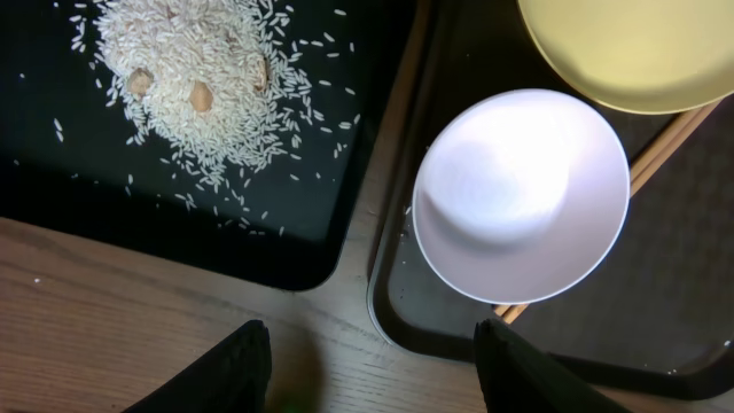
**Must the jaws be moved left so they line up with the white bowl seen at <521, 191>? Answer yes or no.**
No.

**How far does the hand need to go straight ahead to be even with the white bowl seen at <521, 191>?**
Approximately 15.3 centimeters.

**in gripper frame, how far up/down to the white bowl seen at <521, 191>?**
2.5 centimeters down.

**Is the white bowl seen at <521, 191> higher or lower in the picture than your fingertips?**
Higher.

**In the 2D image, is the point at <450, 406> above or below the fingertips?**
Below.

